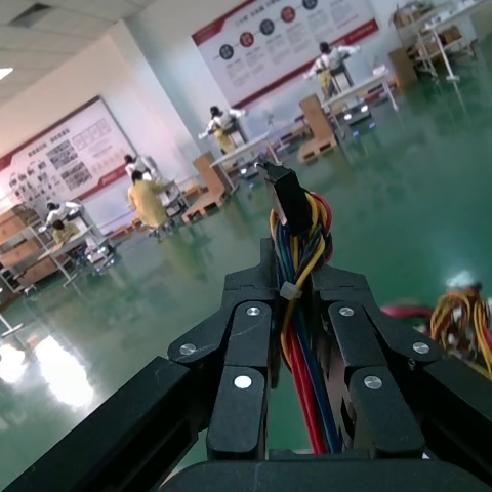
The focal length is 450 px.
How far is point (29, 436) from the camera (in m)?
3.388
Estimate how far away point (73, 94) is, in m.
7.616
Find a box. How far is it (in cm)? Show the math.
Position in the image: (26, 250)
Edge pixels: (1, 261), (39, 243)
Size in pixels = sqrt((39 - 1)^2 + (261 - 243)^2) = 42 px
Real size: about 71.5 cm
Distance from the camera = focal length * real size / size in pixels = 450 * 71.5 / 42 = 766.1 cm
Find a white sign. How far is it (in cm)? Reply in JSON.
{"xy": [258, 43], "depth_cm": 741.0}
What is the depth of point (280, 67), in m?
7.524
